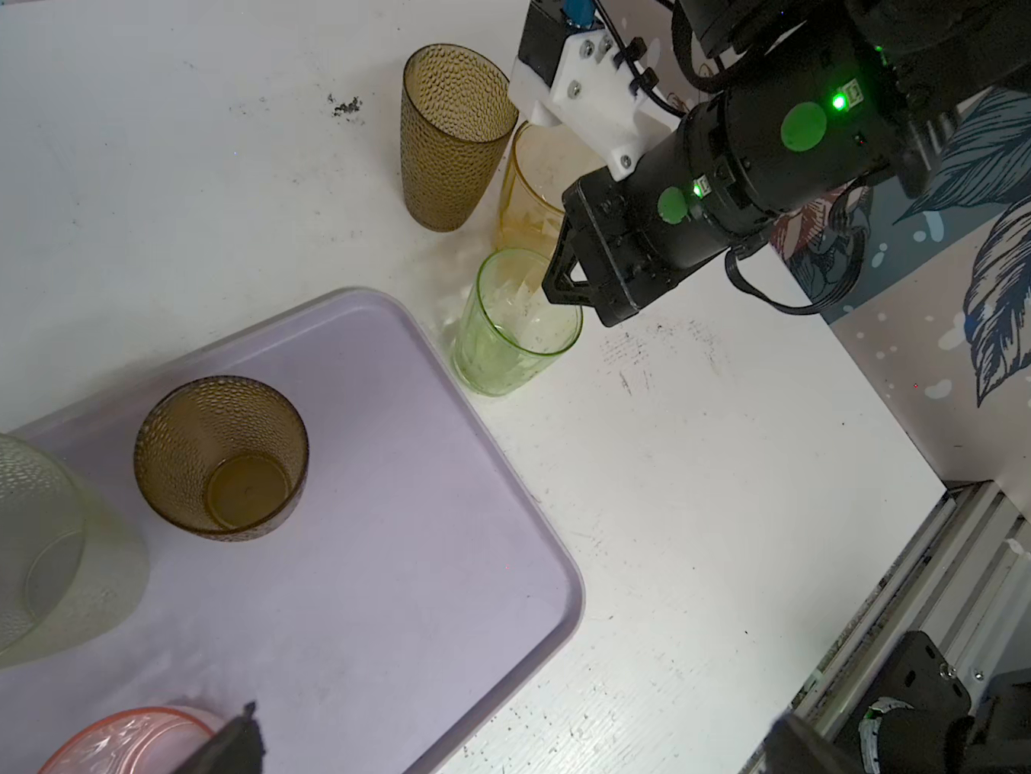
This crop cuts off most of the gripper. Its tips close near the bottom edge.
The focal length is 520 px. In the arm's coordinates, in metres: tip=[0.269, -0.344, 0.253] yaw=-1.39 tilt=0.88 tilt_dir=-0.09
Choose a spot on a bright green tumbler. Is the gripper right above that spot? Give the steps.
Bright green tumbler: at (497, 357)
Where the gripper would land: (382, 687)
Offset right in the image ≈ 0.050 m
Offset up in the image ≈ 0.180 m
Image right, in the arm's axes = (cos(yaw), sin(yaw)) = (cos(-1.39), sin(-1.39)) = (0.180, -0.984)
Image up, in the arm's axes = (-sin(yaw), cos(yaw)) = (0.984, 0.180)
Move = offset right × image right + offset up × image up = 0.050 × (0.180, -0.984) + 0.180 × (0.984, 0.180) = (0.186, -0.017) m
New position = tip + move = (0.269, -0.344) + (0.186, -0.017) = (0.455, -0.361) m
Distance to move = √(0.186² + (-0.017)²) = 0.187 m
Lined up (within 0.02 m)? 0.187 ≥ 0.02, so no
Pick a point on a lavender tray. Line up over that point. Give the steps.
Lavender tray: at (417, 570)
Where the gripper would land: (382, 687)
Offset right in the image ≈ 0.016 m
Offset up in the image ≈ 0.064 m
Image right, in the arm's axes = (cos(yaw), sin(yaw)) = (cos(-1.39), sin(-1.39)) = (0.180, -0.984)
Image up, in the arm's axes = (-sin(yaw), cos(yaw)) = (0.984, 0.180)
Move = offset right × image right + offset up × image up = 0.016 × (0.180, -0.984) + 0.064 × (0.984, 0.180) = (0.066, -0.004) m
New position = tip + move = (0.269, -0.344) + (0.066, -0.004) = (0.335, -0.348) m
Distance to move = √(0.066² + (-0.004)²) = 0.066 m
Lined up before moving (within 0.02 m)? 0.066 ≥ 0.02, so no
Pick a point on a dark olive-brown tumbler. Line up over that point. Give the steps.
Dark olive-brown tumbler: at (221, 460)
Where the gripper would land: (382, 687)
Offset right in the image ≈ -0.105 m
Offset up in the image ≈ 0.119 m
Image right, in the arm's axes = (cos(yaw), sin(yaw)) = (cos(-1.39), sin(-1.39)) = (0.180, -0.984)
Image up, in the arm's axes = (-sin(yaw), cos(yaw)) = (0.984, 0.180)
Move = offset right × image right + offset up × image up = -0.105 × (0.180, -0.984) + 0.119 × (0.984, 0.180) = (0.098, 0.125) m
New position = tip + move = (0.269, -0.344) + (0.098, 0.125) = (0.367, -0.219) m
Distance to move = √(0.098² + 0.125²) = 0.159 m
Lined up before moving (within 0.02 m)? 0.159 ≥ 0.02, so no
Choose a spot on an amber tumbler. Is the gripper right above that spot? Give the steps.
Amber tumbler: at (520, 199)
Where the gripper would land: (382, 687)
Offset right in the image ≈ 0.059 m
Offset up in the image ≈ 0.283 m
Image right, in the arm's axes = (cos(yaw), sin(yaw)) = (cos(-1.39), sin(-1.39)) = (0.180, -0.984)
Image up, in the arm's axes = (-sin(yaw), cos(yaw)) = (0.984, 0.180)
Move = offset right × image right + offset up × image up = 0.059 × (0.180, -0.984) + 0.283 × (0.984, 0.180) = (0.289, -0.007) m
New position = tip + move = (0.269, -0.344) + (0.289, -0.007) = (0.558, -0.351) m
Distance to move = √(0.289² + (-0.007)²) = 0.289 m
Lined up (within 0.02 m)? 0.289 ≥ 0.02, so no
